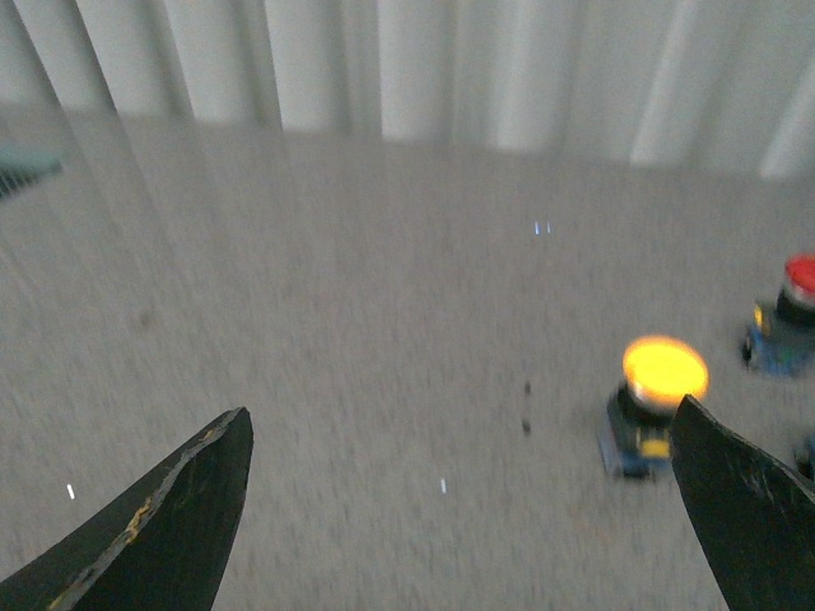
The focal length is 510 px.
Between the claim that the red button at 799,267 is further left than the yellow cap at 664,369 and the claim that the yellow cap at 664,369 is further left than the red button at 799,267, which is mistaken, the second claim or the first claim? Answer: The first claim
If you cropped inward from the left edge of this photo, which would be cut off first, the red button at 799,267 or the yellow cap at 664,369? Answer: The yellow cap
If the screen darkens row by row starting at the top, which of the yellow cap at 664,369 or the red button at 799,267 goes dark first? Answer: The red button
